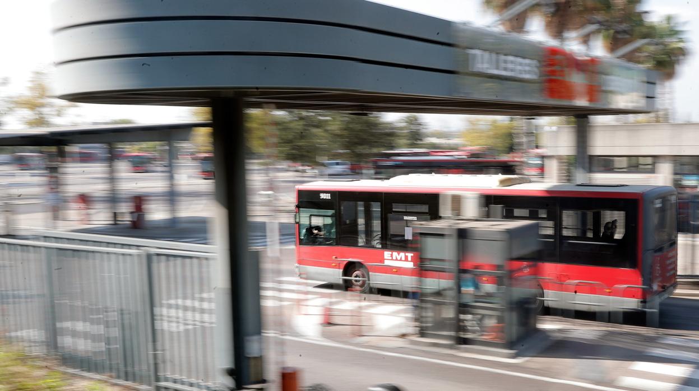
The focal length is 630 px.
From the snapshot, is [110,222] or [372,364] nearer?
[372,364]

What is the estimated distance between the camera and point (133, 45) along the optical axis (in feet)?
18.3

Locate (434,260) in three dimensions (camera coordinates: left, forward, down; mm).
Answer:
(-1584, 11633, 1203)

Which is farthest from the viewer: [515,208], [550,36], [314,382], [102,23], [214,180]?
[550,36]

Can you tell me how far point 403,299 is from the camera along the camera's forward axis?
15461 mm

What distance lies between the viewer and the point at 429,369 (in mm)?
10031

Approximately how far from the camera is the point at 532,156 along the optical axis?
53875mm

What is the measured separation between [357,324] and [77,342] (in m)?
6.48

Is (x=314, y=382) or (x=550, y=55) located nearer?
(x=314, y=382)

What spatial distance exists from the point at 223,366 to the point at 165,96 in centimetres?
295

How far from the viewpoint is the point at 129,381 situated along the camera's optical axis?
7.25 meters

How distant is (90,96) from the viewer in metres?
6.27

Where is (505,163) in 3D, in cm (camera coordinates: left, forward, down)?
(-1021, 4088, -207)

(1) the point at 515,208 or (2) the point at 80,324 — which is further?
(1) the point at 515,208

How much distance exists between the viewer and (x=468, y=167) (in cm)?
4188

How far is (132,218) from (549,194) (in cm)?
2095

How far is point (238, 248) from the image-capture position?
6711 millimetres

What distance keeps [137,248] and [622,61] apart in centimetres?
1301

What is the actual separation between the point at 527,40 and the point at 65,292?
8413 mm

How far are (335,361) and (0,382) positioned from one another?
5.44 m

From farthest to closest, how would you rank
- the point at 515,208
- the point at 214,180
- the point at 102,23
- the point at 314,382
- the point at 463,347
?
the point at 515,208 > the point at 463,347 > the point at 314,382 > the point at 214,180 > the point at 102,23

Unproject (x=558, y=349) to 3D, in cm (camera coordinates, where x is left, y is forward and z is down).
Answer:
(-366, 1098, 271)

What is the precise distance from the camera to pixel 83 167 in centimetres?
5812
